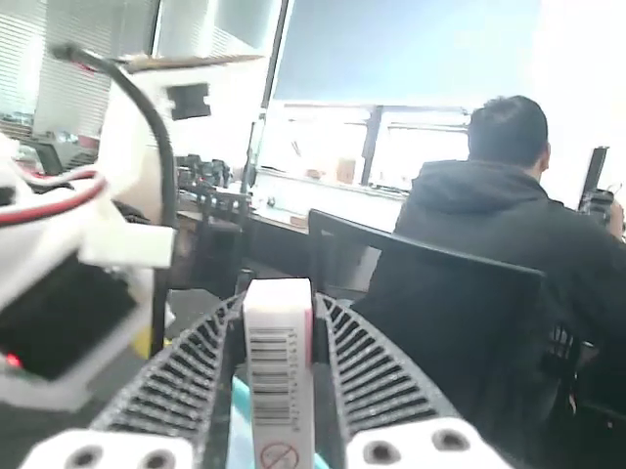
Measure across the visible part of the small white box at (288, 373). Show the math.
True size ≈ 1.7 cm
Opposite edges: (248, 374), (312, 373)
Apparent size = sqrt((312 - 248)^2 + (374 - 373)^2) = 64 px
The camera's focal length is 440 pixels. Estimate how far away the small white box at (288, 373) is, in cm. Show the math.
Depth = focal length * true size / apparent size = 440 * 1.7 / 64 = 11.7 cm
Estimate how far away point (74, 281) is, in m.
0.113
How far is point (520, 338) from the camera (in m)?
0.619
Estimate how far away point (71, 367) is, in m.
0.123
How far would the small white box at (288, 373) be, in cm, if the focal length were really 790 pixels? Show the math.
Depth = focal length * true size / apparent size = 790 * 1.7 / 64 = 21.0 cm
